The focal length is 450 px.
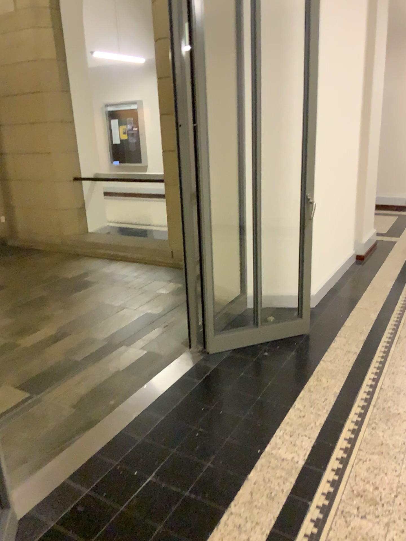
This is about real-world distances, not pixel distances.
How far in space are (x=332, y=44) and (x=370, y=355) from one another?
2.71 m

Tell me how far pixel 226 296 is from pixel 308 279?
0.81 m

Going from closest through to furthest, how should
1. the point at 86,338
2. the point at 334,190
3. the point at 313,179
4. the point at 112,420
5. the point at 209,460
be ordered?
the point at 209,460, the point at 112,420, the point at 313,179, the point at 86,338, the point at 334,190

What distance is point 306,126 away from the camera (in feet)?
9.64

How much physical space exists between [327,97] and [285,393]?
105 inches

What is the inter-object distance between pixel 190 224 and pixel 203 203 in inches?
6.4

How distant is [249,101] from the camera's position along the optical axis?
333cm

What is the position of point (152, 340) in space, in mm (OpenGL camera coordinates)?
(-389, -591, -3498)

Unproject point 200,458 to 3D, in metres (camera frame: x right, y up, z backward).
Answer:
(-0.01, -0.95, -2.20)

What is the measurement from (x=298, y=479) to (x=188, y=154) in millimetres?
1925

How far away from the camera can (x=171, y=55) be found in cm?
269

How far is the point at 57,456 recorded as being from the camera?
7.41 ft

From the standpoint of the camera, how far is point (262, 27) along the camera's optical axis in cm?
332

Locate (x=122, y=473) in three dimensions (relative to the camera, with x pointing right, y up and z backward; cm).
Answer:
(-38, -99, -213)

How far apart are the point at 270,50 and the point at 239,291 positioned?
1.92 meters

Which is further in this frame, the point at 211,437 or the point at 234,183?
the point at 234,183

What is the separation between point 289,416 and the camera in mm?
2486

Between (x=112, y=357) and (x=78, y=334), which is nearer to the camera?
(x=112, y=357)

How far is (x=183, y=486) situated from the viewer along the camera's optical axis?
2.04 m

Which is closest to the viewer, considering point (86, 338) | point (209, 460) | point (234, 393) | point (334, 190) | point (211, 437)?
point (209, 460)

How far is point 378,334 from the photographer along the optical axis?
3.36m

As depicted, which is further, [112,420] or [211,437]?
[112,420]

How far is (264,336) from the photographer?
3.29m
